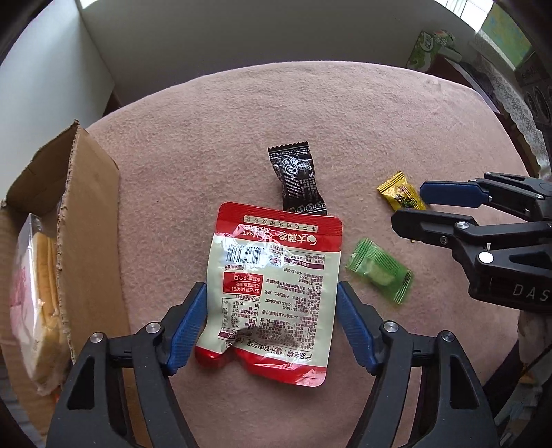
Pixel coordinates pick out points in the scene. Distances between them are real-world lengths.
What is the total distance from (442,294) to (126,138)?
0.989 feet

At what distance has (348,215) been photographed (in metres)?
0.13

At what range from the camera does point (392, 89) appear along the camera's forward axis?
0.593ft

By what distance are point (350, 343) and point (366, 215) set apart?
85 mm

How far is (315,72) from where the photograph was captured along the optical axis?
0.18 meters

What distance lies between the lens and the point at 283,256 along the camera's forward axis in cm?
11.6

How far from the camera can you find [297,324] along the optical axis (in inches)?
4.07

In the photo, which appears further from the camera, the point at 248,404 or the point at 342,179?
the point at 342,179

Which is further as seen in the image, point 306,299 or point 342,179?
point 342,179

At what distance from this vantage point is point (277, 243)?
0.390 feet

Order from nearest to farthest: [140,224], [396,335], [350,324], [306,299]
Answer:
[396,335] → [350,324] → [306,299] → [140,224]

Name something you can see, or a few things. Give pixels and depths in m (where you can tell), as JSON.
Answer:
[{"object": "open brown cardboard box", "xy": [86, 214]}, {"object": "pink felt-covered table", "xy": [214, 137], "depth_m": 0.150}, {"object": "flat red-and-white foil snack pouch", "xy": [272, 293], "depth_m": 0.107}]

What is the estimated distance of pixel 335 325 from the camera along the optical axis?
0.364 ft

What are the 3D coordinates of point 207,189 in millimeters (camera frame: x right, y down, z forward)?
(-44, -27, 137)

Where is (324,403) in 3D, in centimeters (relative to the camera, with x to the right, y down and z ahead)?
(3.2, 10.8, 9.5)

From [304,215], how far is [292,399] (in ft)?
0.38

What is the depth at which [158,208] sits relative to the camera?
0.438ft

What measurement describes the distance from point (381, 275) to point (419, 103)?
0.726 ft
